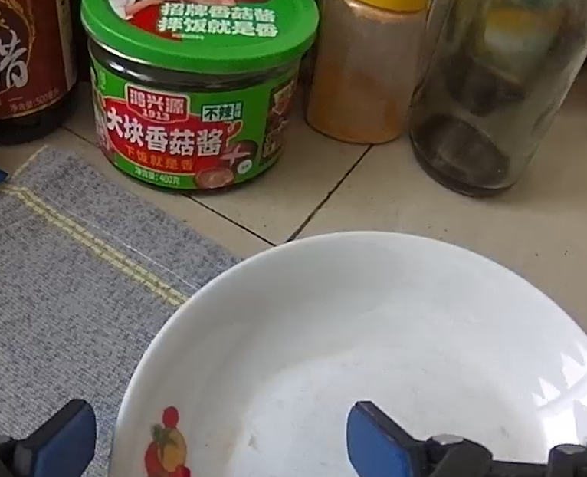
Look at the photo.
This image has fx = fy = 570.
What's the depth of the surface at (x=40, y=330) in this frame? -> 199 mm
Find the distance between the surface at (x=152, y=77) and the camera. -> 215 mm
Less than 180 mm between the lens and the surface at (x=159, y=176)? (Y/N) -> N
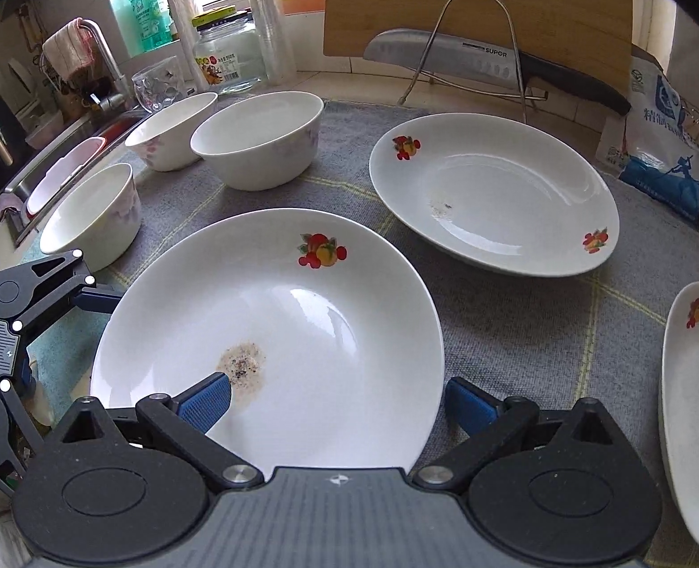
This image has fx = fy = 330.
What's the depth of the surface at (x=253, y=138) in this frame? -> 283 mm
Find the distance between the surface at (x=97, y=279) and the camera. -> 228 mm
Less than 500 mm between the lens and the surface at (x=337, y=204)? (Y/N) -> Y
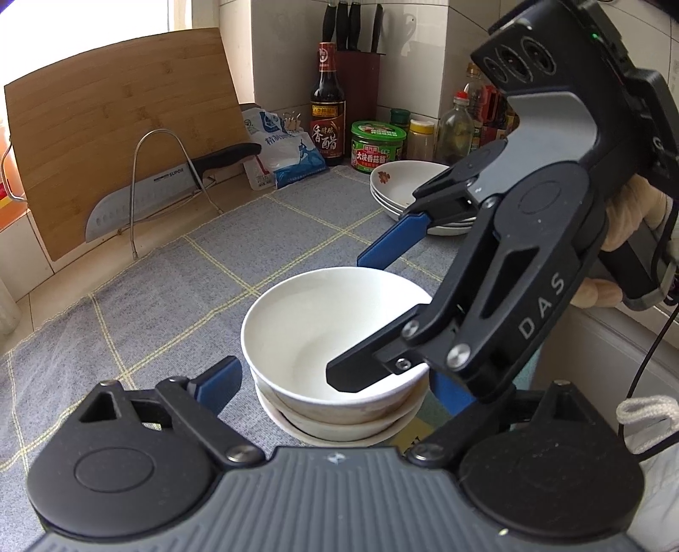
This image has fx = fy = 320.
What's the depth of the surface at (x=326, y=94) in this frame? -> 497 mm
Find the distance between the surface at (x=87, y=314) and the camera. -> 281 mm
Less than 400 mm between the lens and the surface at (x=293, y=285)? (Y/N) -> Y
